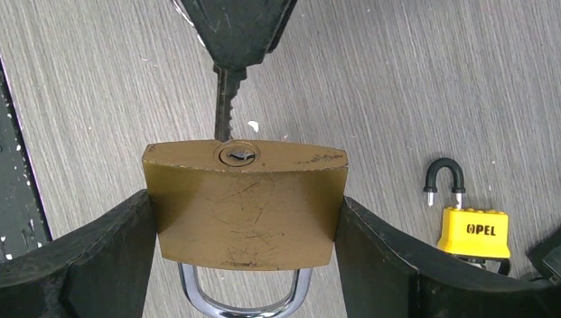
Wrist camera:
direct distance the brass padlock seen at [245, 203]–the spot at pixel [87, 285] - 5.7cm
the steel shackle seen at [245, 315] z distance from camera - 17.8cm
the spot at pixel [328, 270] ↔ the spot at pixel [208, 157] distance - 24.1cm
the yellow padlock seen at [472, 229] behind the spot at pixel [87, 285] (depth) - 23.5cm
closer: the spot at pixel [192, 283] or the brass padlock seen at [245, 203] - the brass padlock seen at [245, 203]
